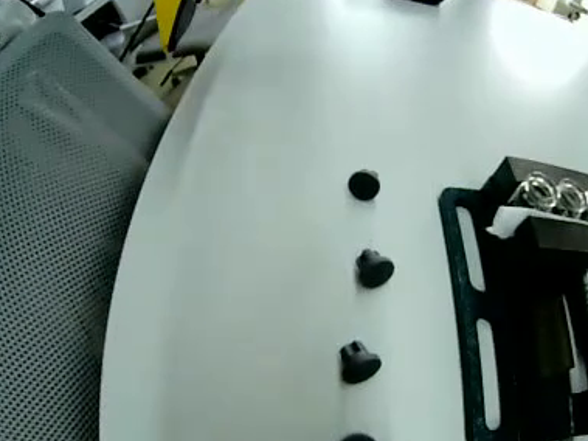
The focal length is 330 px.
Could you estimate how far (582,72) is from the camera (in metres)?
0.32

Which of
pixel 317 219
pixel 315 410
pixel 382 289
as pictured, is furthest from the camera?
pixel 317 219

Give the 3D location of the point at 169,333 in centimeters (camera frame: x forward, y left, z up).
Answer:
(16.0, 6.8, -5.6)

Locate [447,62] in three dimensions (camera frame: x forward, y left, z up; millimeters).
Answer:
(290, -148, 174)

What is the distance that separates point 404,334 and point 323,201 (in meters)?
0.09

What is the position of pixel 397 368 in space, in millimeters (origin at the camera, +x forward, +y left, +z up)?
(137, -48, -69)

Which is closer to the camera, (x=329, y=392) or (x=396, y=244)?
(x=329, y=392)

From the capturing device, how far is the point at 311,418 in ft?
0.42

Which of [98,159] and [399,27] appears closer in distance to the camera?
[98,159]

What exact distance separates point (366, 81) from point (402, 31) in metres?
0.14

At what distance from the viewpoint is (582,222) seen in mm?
123

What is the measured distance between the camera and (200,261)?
18.1cm

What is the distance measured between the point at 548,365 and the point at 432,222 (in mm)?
103

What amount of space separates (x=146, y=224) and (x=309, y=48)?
0.771 ft

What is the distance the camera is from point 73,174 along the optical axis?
20.0cm

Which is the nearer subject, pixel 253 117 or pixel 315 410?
pixel 315 410

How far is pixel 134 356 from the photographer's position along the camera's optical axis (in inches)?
6.08

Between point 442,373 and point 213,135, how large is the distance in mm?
220

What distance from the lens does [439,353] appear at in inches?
5.46

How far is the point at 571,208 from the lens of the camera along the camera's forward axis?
0.12 metres

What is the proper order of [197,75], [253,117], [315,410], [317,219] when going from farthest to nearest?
[197,75]
[253,117]
[317,219]
[315,410]

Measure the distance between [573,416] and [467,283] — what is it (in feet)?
0.30

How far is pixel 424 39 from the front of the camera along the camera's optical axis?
323 mm
